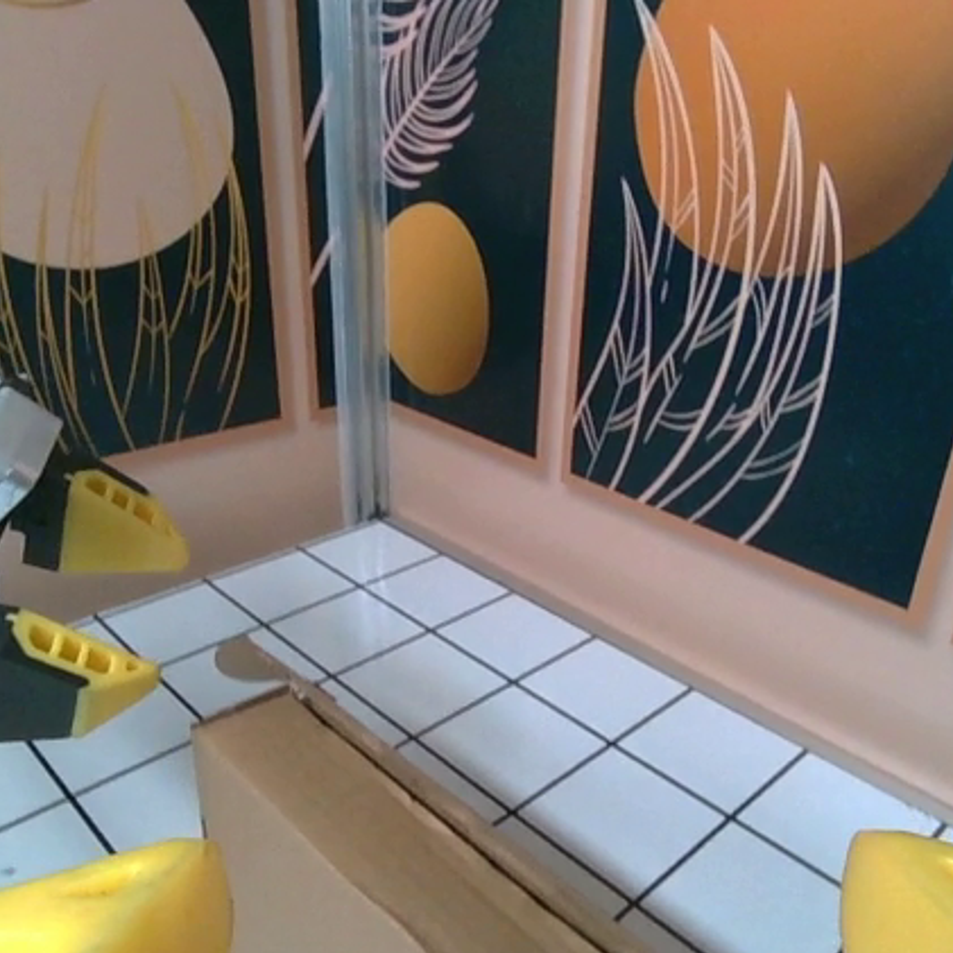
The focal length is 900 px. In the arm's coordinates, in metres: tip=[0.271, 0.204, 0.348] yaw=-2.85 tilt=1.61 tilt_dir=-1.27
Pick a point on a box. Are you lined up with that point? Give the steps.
Box: pixel (408, 951)
Where the gripper would land if lowered straight down: below the image
Gap right in the image ≈ -0.032 m
Gap up in the image ≈ 0.145 m
Image right, in the arm's axes = (cos(yaw), sin(yaw)) = (cos(-2.85), sin(-2.85)) = (-0.958, -0.287)
Image up, in the arm's axes = (-sin(yaw), cos(yaw)) = (0.287, -0.958)
Move = gap right × image right + gap up × image up = -0.032 × (-0.958, -0.287) + 0.145 × (0.287, -0.958) = (0.072, -0.130) m
Goal = tip + move = (0.271, 0.204) + (0.072, -0.130) = (0.343, 0.074) m
Length of the move = √(0.072² + (-0.130)²) = 0.149 m
Lined up (within 0.02 m)? 0.149 ≥ 0.02, so no
